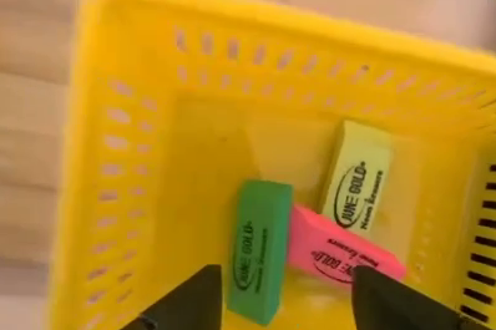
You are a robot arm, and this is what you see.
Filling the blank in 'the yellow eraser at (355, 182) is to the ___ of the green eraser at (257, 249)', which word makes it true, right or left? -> right
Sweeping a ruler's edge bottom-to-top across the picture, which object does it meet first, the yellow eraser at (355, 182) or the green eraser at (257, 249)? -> the green eraser
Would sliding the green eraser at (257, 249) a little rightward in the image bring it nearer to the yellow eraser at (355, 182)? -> yes
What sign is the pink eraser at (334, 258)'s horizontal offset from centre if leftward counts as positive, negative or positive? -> negative
